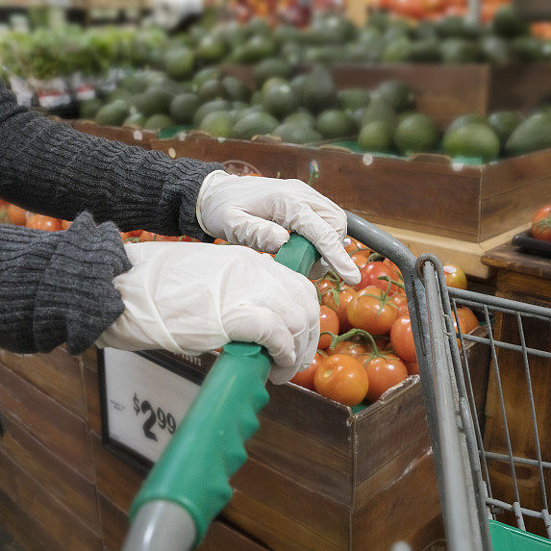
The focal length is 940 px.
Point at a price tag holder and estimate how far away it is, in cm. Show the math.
Location: (145, 400)
Edges: (115, 453), (171, 354)
Size in the image = √((171 - 115)² + (453 - 354)²) = 114 px
Physical size ≈ 13.9 cm
Distance = focal length · physical size / size in the image = 940 · 13.9 / 114 = 114.6 cm
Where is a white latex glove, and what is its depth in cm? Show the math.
Location: (215, 303)
Edges: (117, 289), (317, 318)
Size in the image = √((317 - 117)² + (318 - 289)²) = 202 px
Physical size ≈ 16.3 cm
Distance = focal length · physical size / size in the image = 940 · 16.3 / 202 = 75.9 cm
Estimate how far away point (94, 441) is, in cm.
124.5
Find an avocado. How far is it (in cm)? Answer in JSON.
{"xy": [538, 134], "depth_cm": 137.3}
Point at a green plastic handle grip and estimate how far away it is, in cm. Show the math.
Location: (217, 421)
Edges: (180, 505), (304, 239)
Size in the image = √((304 - 180)² + (505 - 239)²) = 293 px
Physical size ≈ 20.7 cm
Distance = focal length · physical size / size in the image = 940 · 20.7 / 293 = 66.4 cm
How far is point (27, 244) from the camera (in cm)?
77.2
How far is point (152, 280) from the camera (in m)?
0.76
